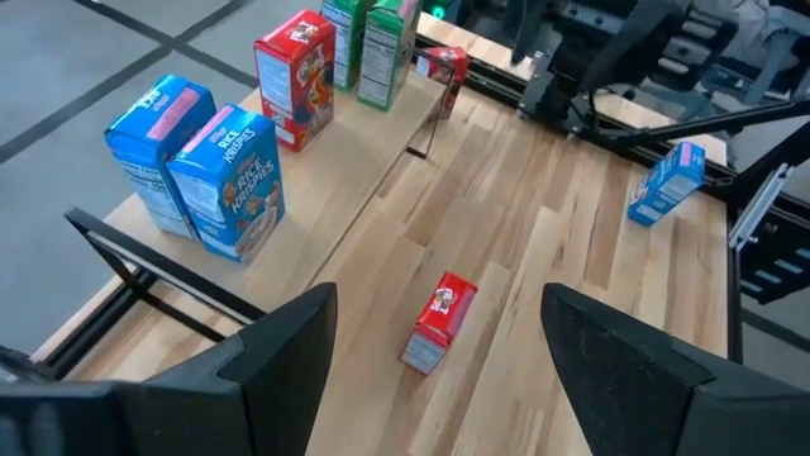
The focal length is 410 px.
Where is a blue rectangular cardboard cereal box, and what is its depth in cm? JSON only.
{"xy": [225, 170], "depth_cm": 28.4}
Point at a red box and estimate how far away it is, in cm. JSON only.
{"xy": [296, 50], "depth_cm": 36.4}
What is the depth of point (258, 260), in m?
0.380
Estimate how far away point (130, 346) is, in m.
0.458
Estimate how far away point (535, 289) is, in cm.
58.7
